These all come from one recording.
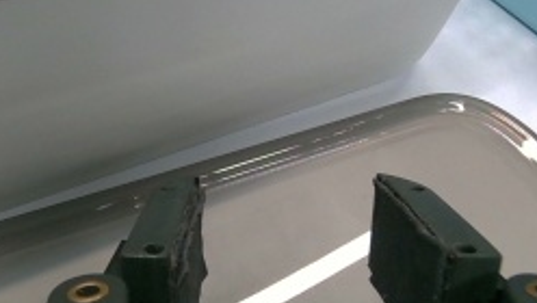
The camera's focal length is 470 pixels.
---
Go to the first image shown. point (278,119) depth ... 18.7 cm
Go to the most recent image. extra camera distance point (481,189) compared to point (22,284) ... 5.6 cm
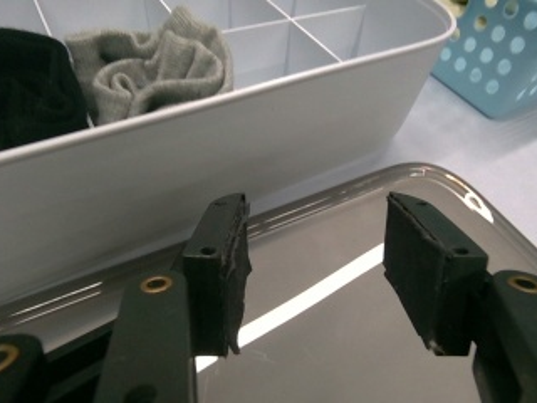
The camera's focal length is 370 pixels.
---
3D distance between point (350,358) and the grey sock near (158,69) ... 14.4 cm
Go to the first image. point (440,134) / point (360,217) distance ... 5.9 cm
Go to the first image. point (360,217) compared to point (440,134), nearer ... Point (360,217)
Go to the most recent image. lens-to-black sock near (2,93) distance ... 13.5 cm
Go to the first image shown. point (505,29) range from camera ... 26.5 cm
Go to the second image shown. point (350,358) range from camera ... 14.8 cm
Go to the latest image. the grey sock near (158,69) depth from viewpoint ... 15.4 cm
